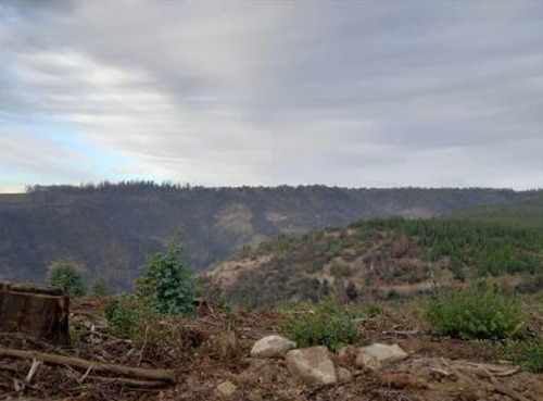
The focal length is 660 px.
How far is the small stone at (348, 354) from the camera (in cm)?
557.0
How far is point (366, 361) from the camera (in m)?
5.461
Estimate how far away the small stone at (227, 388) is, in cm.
502.3
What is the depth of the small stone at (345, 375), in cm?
522.3
